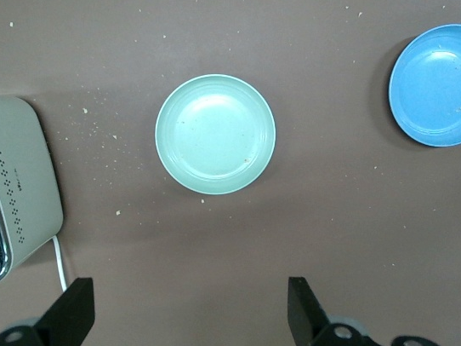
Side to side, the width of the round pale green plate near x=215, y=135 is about 199 millimeters.
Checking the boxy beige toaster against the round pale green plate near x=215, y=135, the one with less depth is the boxy beige toaster.
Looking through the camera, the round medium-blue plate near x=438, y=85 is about 549 millimeters away.
